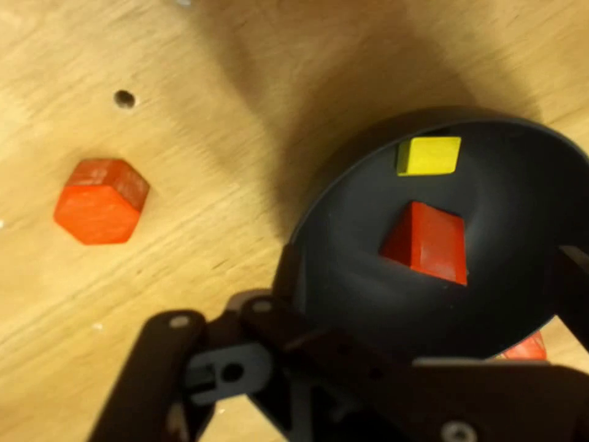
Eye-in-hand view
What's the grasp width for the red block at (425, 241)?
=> 1.8 inches.
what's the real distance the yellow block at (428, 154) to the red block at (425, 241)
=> 2.1 inches.
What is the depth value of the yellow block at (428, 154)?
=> 9.4 inches.
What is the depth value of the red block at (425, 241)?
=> 10.4 inches.
